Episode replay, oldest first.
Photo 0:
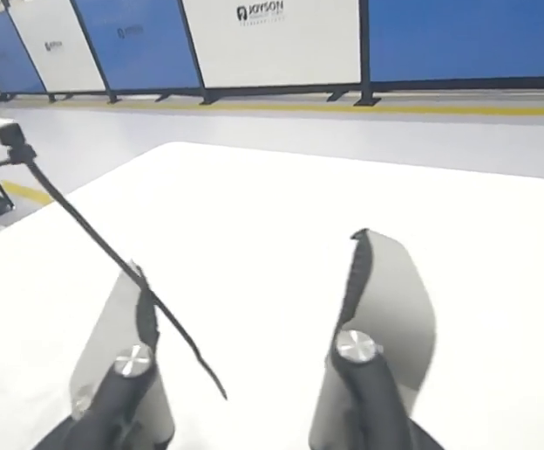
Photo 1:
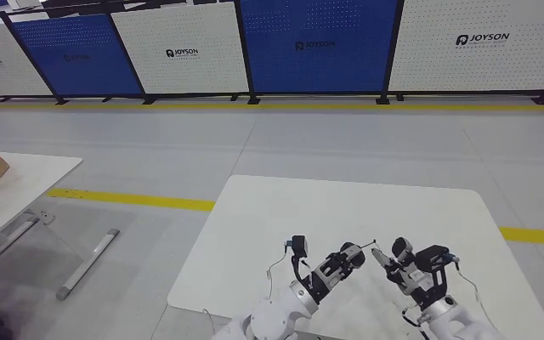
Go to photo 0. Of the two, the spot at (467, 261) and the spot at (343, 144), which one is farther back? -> the spot at (343, 144)
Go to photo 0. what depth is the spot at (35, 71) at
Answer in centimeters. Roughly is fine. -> 385 centimetres
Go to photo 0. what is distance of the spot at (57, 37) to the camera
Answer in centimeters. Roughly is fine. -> 346 centimetres
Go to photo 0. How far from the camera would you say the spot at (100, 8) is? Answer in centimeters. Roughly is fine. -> 311 centimetres
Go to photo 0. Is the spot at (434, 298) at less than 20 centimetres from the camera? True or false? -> false
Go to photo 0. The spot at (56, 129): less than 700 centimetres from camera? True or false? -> true
